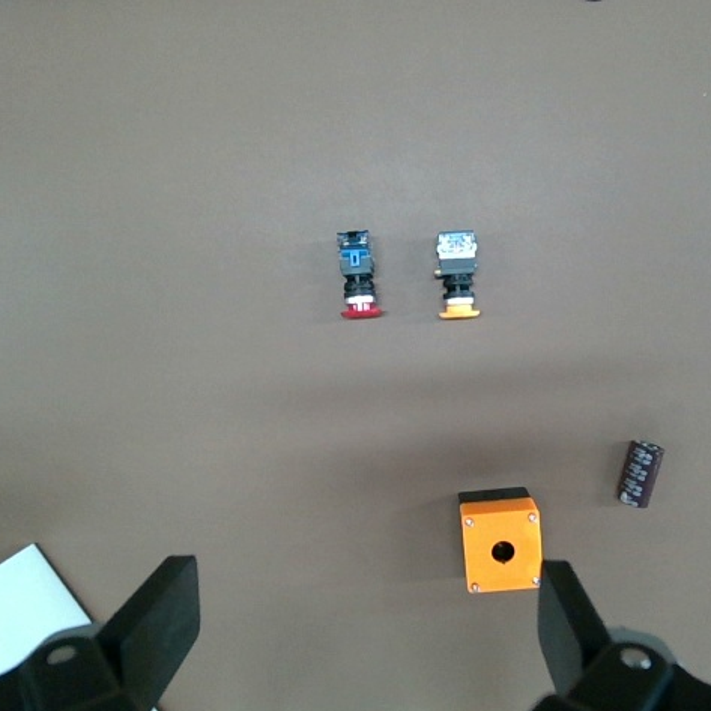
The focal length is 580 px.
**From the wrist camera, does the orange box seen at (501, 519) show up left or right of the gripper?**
right

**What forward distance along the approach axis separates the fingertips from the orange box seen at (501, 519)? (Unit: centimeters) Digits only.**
36.3

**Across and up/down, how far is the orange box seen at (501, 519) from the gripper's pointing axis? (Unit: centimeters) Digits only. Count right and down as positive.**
(9.7, 12.9)

